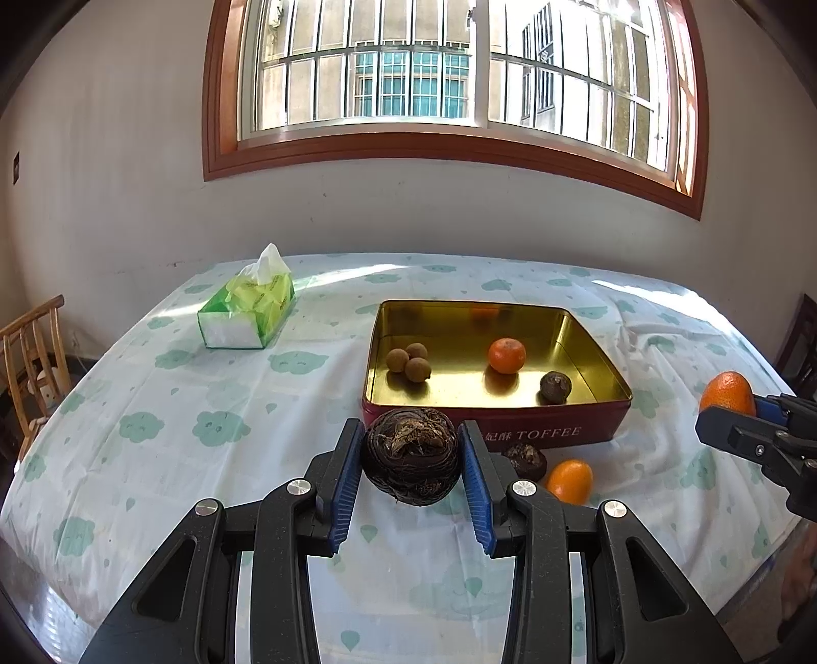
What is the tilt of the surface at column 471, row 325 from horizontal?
Around 90°
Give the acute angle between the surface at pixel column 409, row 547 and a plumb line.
Around 90°
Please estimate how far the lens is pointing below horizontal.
Around 31°
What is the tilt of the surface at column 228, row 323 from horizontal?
Around 82°
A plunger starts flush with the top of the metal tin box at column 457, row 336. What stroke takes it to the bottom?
Around 5 cm
